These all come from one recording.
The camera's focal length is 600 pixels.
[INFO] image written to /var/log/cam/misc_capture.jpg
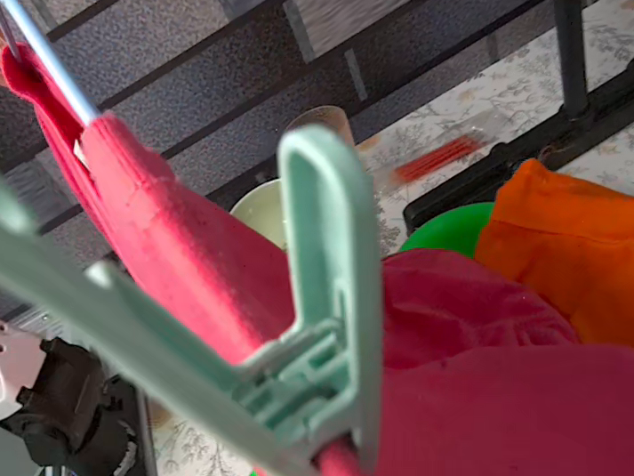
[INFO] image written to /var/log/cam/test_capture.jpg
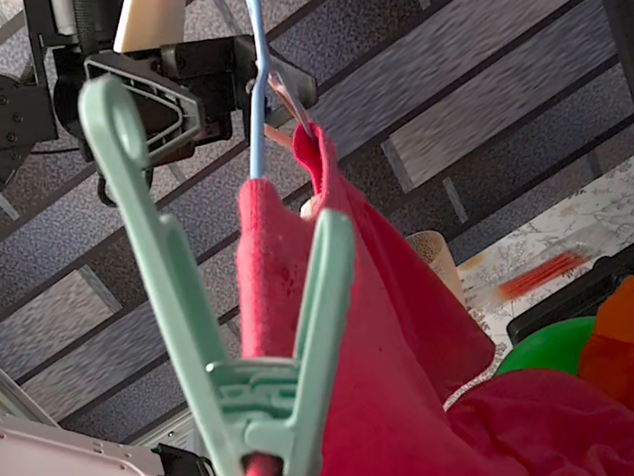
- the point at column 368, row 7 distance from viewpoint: 29.2 in
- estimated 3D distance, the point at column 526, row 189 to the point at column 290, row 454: 33.0 in
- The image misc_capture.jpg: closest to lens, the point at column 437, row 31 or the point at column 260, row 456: the point at column 260, row 456
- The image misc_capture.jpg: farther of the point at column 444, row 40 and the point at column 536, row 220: the point at column 444, row 40
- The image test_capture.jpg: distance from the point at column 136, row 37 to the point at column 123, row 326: 20.9 in
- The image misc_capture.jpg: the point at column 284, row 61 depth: 30.2 in
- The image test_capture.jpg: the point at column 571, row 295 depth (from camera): 25.0 in
